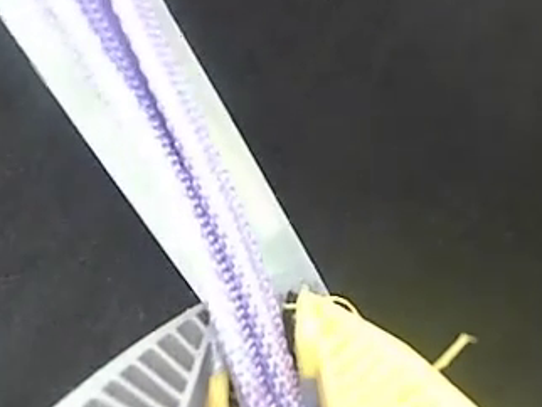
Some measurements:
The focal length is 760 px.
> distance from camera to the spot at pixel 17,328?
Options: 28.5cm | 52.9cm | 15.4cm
28.5cm
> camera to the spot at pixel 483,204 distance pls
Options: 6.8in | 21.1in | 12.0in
12.0in
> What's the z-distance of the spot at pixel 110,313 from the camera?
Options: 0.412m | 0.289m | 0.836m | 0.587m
0.289m
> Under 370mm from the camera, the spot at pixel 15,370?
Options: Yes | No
Yes
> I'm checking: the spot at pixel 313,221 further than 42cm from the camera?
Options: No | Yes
No
